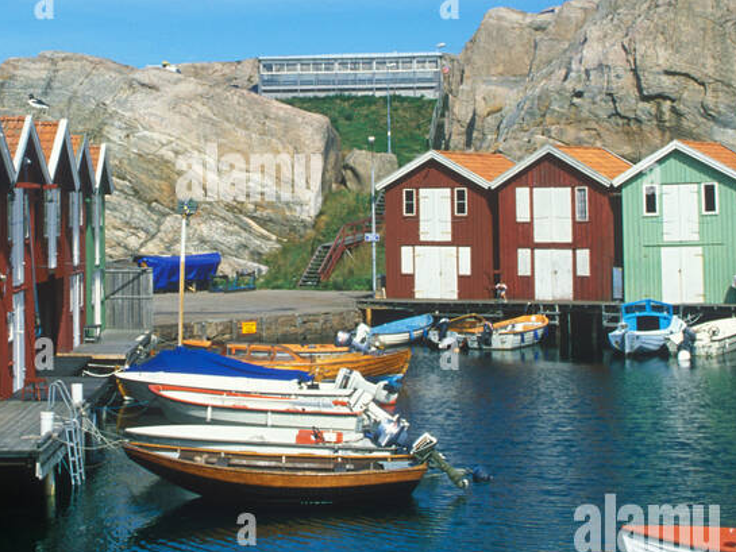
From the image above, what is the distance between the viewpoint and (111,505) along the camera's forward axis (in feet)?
99.1

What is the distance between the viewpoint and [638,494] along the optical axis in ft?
102

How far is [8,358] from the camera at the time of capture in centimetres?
3386

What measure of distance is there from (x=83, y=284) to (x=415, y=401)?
1368 cm

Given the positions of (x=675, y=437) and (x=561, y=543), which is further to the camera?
(x=675, y=437)

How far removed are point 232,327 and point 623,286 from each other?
20482mm

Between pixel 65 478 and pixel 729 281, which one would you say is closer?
pixel 65 478

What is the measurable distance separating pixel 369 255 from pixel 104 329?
2993 centimetres

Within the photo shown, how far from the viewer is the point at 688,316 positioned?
61839 mm

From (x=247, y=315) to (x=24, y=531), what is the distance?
32.7m

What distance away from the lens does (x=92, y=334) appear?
4896 centimetres

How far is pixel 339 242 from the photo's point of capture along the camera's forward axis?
78.9 meters

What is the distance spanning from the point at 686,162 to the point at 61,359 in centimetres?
3483

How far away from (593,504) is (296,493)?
7080 millimetres

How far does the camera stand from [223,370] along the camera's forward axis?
130ft

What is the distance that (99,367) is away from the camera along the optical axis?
135ft

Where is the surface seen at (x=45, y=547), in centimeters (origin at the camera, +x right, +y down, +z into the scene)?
(-685, 577, 2604)

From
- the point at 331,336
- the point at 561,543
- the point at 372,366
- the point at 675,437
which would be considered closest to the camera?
the point at 561,543

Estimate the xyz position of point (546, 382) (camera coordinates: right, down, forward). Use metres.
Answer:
(7.01, 4.23, 50.51)

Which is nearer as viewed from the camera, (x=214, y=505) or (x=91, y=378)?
(x=214, y=505)

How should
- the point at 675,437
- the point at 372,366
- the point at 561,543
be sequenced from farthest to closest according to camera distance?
the point at 372,366
the point at 675,437
the point at 561,543

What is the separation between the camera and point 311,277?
255 ft

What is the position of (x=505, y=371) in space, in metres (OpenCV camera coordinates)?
(5.79, 4.07, 53.87)
